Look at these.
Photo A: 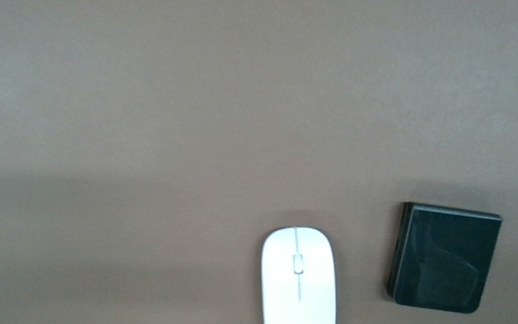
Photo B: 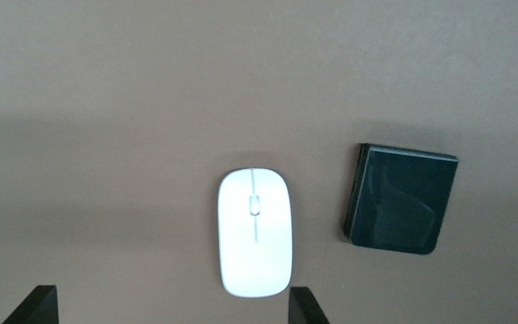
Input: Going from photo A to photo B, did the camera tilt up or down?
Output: Down.
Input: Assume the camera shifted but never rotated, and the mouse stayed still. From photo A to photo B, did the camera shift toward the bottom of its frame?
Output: Yes.
